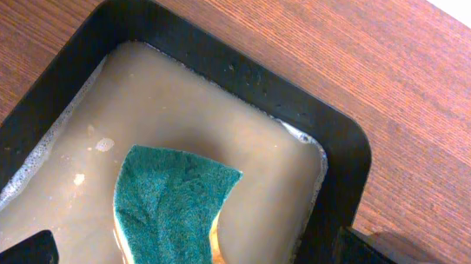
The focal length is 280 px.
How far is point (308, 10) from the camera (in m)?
0.253
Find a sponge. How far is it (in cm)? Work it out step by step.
Pixel: (175, 184)
Edge pixels: (115, 222), (217, 224)
Apparent size = sqrt((217 - 115)**2 + (224 - 222)**2) = 102 px
Physical size ~ 5.5 cm
Depth = focal length * physical size / apparent size = 280 * 5.5 / 102 = 15.1 cm
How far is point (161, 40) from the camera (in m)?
0.197
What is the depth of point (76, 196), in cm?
17.2
